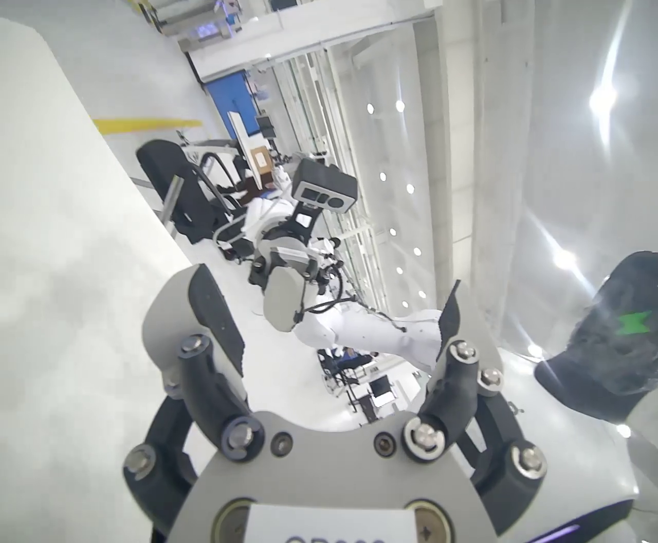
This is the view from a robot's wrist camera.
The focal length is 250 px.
Q: Depth estimate for the spot at pixel (519, 99), please. In feet, please. No need to be exact. Digits only.
A: 12
Q: Any idea how far the spot at pixel (519, 99) is from the spot at pixel (128, 55) in feet? No need to be exact. Digits only.
A: 17
Q: Between the spot at pixel (407, 39) and the spot at pixel (552, 506), what's the distance in feet? No need to be exact. Digits only.
A: 20
Q: From this vantage point, how far off is the spot at pixel (474, 254) in feet? No need to be exact. Digits only.
A: 19
Q: Which is closest to the camera between the spot at pixel (552, 506) and the spot at pixel (76, 148)?
A: spot at pixel (552, 506)
